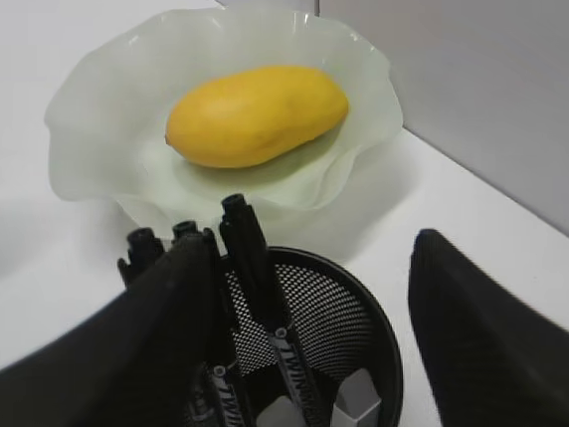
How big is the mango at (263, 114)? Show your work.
True size ≈ 12.3 cm
Opposite edges: (167, 140), (344, 93)
Apparent size = √((344 − 167)² + (140 − 93)²) = 183 px
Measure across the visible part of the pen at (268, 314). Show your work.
True size ≈ 1.1 cm
Opposite edges: (254, 320), (286, 308)
Apparent size = √((286 − 254)² + (320 − 308)²) = 34 px
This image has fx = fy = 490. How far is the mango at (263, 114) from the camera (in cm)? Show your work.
Distance from the camera = focal length × true size / apparent size = 490 × 12.3 / 183 = 32.9 cm
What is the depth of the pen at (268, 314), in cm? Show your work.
Distance from the camera = focal length × true size / apparent size = 490 × 1.1 / 34 = 15.9 cm
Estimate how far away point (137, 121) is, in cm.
35.8
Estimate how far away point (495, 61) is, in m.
0.273
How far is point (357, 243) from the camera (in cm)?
29.5
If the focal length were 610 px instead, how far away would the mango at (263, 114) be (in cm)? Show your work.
Distance from the camera = focal length × true size / apparent size = 610 × 12.3 / 183 = 41.0 cm
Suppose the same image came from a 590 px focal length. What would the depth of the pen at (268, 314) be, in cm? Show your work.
Distance from the camera = focal length × true size / apparent size = 590 × 1.1 / 34 = 19.1 cm
